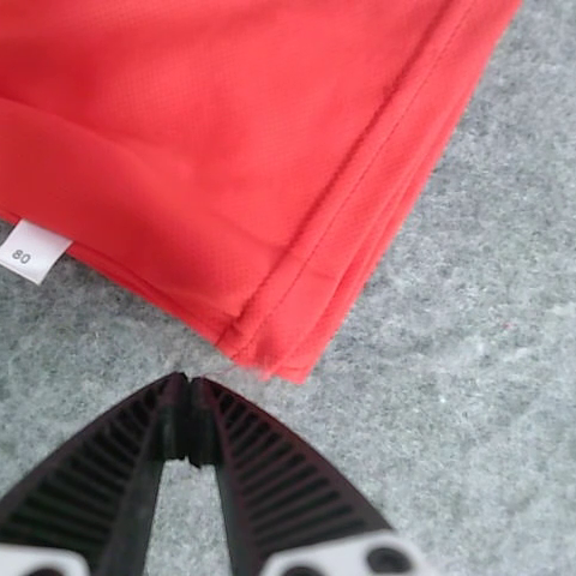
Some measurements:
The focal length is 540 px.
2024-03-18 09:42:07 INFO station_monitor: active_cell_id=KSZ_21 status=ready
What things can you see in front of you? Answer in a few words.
Folded red fabric with a white tag, and your gripper fingers

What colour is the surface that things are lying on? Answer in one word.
Grey

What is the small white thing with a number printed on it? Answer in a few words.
A fabric label

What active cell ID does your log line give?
The active cell ID is KSZ_21.

